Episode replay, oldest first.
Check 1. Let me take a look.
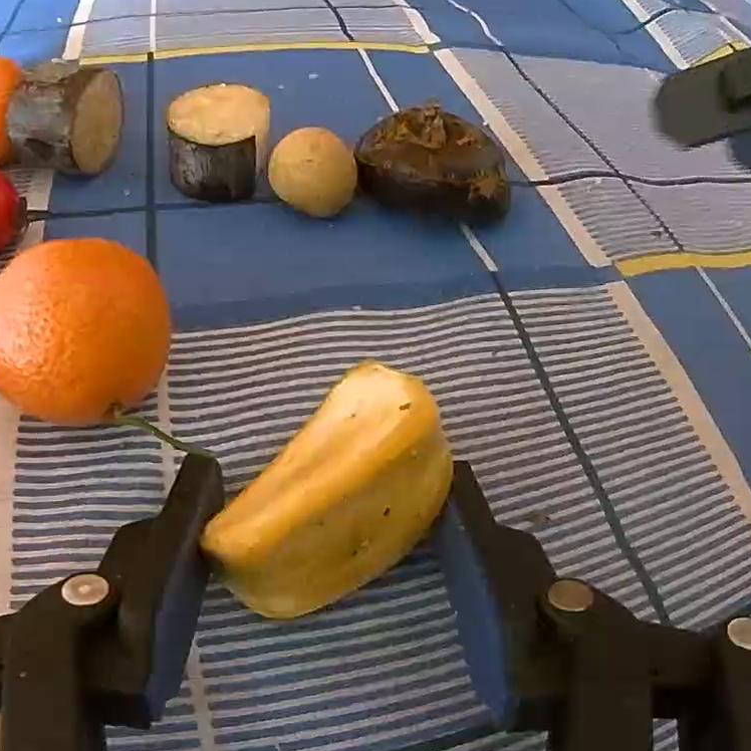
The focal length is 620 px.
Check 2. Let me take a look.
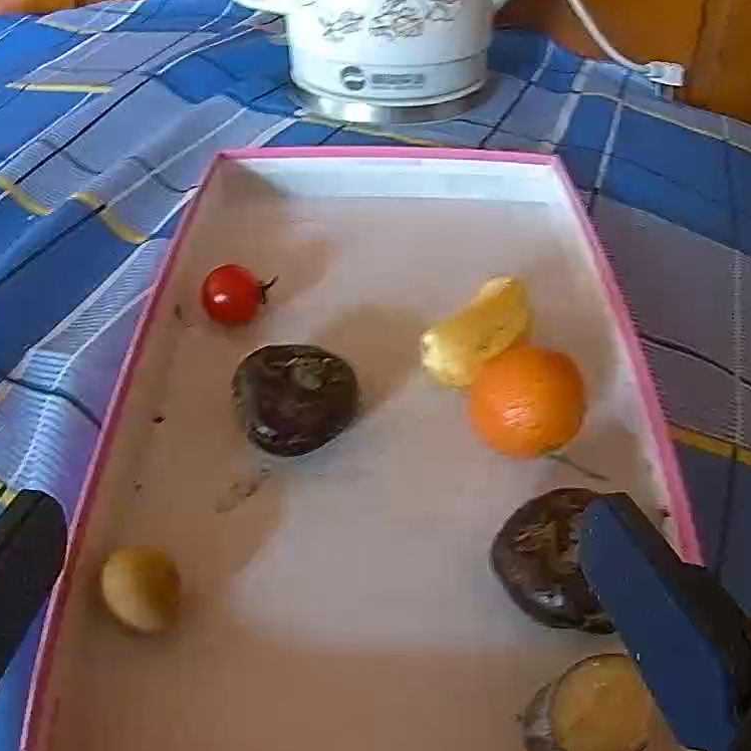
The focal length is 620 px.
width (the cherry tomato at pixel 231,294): 0.027m
